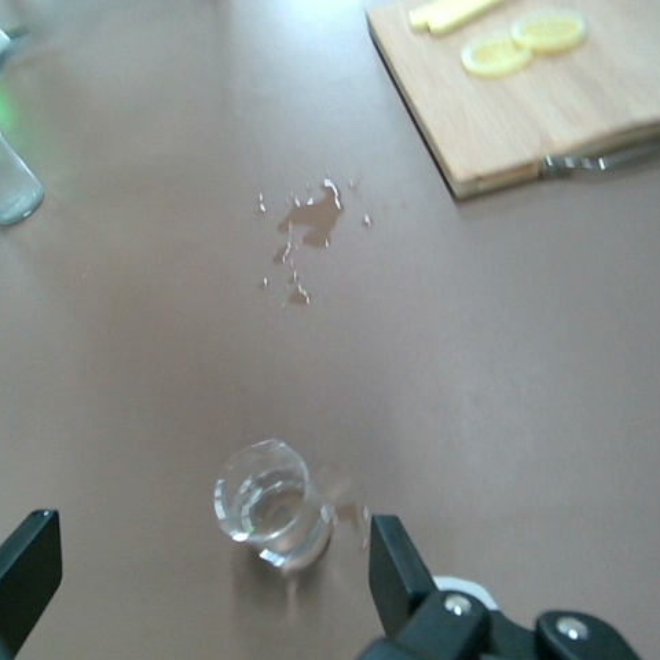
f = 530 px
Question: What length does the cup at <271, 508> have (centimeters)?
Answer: That's around 8.0 cm.

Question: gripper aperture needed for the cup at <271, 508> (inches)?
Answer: Just about 2.1 in.

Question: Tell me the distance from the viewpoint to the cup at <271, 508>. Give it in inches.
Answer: Somewhere near 12.0 in.

